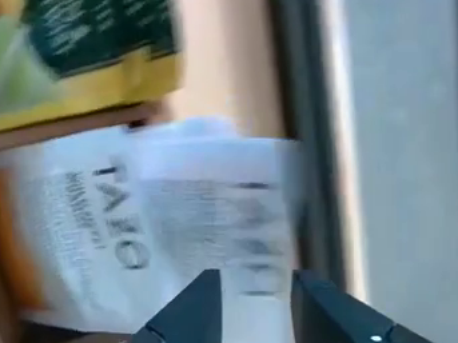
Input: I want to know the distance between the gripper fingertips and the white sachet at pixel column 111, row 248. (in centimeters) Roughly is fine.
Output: Around 5 cm.
